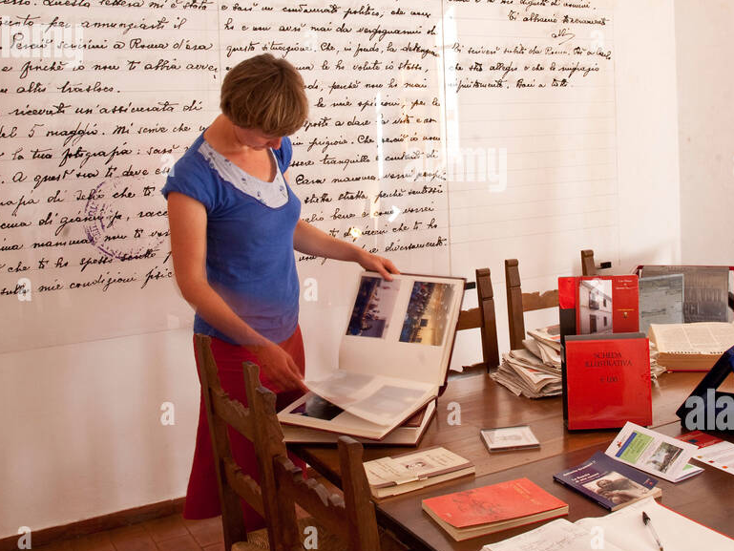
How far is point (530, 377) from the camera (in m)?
2.348
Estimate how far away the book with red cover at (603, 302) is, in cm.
220.3
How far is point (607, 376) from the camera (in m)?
1.979
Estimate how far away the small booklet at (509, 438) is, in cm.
193.4
